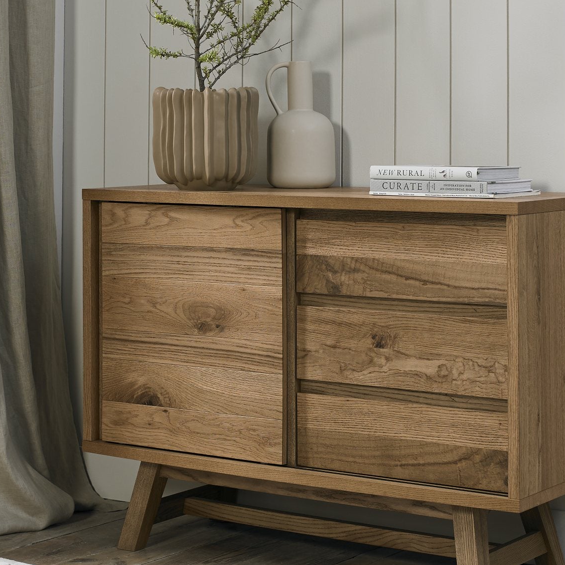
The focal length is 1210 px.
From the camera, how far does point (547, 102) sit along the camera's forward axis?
2426 mm

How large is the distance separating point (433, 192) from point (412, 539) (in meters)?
0.67

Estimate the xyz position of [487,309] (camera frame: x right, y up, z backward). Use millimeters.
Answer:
(355, -46, -2132)

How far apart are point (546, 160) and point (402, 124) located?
318 millimetres

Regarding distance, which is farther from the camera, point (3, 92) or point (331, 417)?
point (3, 92)

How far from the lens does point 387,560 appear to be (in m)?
2.52

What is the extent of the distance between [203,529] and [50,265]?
721 mm

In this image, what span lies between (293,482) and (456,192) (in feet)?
2.10

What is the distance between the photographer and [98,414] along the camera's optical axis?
2.59 metres

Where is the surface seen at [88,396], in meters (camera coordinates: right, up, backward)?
(-0.42, -0.24, -2.59)

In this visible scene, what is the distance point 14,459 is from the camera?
2.74 meters

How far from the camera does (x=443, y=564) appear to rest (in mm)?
2495

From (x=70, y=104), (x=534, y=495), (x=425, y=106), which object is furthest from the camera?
(x=70, y=104)

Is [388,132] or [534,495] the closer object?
[534,495]

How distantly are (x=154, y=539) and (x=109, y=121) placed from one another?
101 centimetres

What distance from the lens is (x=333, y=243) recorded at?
228 centimetres

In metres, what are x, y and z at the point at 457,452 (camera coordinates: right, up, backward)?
(0.31, -0.30, -2.17)

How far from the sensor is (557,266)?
220 centimetres

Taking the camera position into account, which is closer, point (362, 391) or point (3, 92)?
point (362, 391)

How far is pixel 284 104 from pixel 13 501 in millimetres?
1085

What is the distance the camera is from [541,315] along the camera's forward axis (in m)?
2.16

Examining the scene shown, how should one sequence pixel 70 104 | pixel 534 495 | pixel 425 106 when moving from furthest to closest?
pixel 70 104 → pixel 425 106 → pixel 534 495

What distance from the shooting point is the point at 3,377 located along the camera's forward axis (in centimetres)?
281
